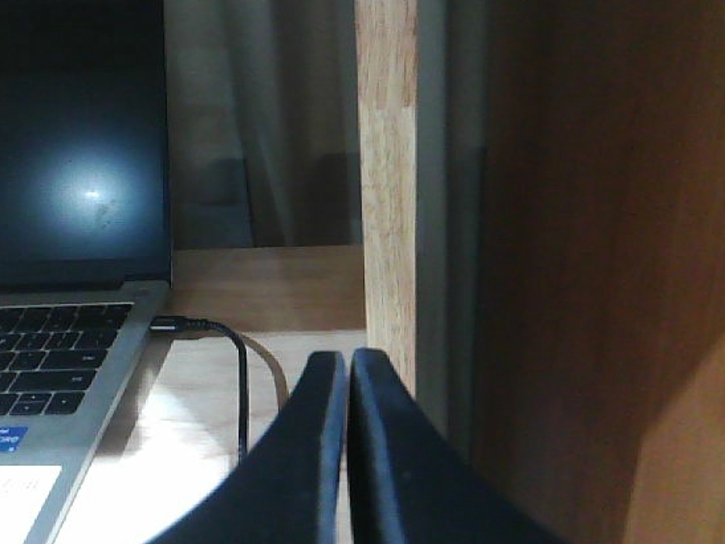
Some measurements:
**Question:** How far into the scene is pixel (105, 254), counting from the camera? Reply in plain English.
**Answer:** The depth of pixel (105, 254) is 49.9 cm.

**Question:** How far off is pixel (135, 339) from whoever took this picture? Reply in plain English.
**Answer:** The camera's distance to pixel (135, 339) comes out to 43.4 cm.

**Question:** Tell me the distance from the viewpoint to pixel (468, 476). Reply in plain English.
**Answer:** In camera coordinates, pixel (468, 476) has a depth of 7.6 cm.

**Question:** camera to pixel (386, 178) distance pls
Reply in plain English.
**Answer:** The camera's distance to pixel (386, 178) comes out to 22.9 cm.

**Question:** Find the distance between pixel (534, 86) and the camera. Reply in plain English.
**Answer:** Pixel (534, 86) sits 54.4 cm from the camera.

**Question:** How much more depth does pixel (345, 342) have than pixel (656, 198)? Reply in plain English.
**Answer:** From the camera, pixel (345, 342) is more distant than pixel (656, 198) by 6.4 cm.

